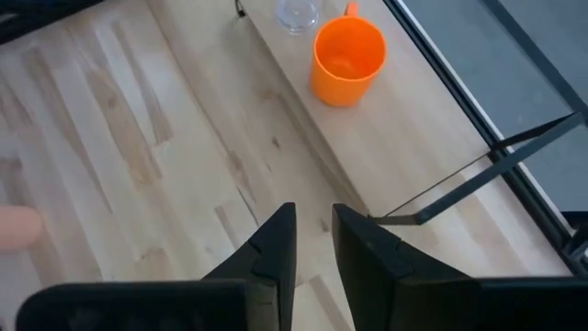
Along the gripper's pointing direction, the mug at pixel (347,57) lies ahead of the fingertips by 34 cm.
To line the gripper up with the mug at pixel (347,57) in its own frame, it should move 6 cm right and 5 cm up.
